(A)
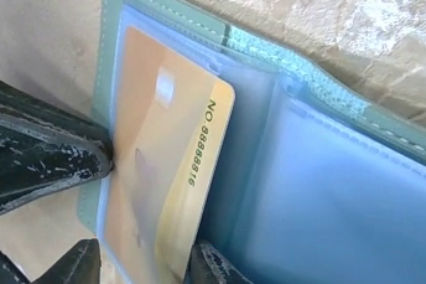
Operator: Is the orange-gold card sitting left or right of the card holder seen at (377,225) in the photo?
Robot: Left
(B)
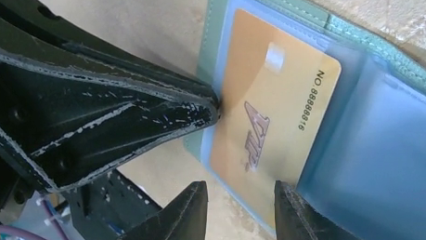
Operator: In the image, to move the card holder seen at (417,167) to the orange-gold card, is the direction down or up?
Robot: Up
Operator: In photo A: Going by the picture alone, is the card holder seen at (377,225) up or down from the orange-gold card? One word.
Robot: Down
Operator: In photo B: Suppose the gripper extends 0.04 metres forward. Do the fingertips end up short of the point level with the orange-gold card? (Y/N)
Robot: N
